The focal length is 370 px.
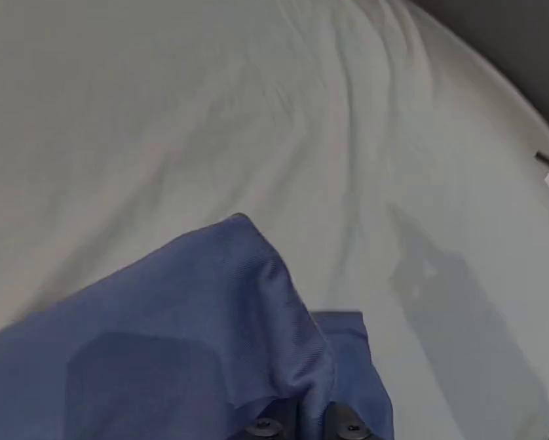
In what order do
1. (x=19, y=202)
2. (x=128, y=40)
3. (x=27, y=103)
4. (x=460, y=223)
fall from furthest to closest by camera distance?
(x=128, y=40) → (x=460, y=223) → (x=27, y=103) → (x=19, y=202)

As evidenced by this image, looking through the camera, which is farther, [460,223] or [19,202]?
[460,223]

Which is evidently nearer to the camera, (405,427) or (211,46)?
(405,427)

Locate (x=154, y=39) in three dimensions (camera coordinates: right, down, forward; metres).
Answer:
(-0.149, -0.217, 0.408)

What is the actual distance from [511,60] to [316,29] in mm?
465

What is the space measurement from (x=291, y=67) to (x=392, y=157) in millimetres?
172

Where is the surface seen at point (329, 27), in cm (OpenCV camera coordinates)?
(8.4, -32.2, 56.6)

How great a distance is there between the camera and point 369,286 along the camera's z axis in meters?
0.277

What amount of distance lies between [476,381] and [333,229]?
0.562 feet

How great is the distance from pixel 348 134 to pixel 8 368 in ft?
1.182

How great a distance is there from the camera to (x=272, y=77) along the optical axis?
0.417 m

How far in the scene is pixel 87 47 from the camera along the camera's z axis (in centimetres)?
37.1

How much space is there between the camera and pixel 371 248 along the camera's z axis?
11.81 inches

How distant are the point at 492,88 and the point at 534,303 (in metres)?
0.511

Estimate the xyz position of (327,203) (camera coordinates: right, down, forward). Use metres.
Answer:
(0.045, -0.014, 0.316)

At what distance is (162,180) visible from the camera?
0.285 metres

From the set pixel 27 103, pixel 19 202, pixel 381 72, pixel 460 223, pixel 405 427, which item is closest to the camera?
pixel 405 427

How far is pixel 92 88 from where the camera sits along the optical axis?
1.086 ft

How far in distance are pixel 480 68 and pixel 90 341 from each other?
851mm

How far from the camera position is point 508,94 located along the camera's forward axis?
0.656 meters

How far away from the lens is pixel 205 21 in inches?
18.43

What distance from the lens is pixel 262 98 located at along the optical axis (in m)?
0.386

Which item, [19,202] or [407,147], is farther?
[407,147]
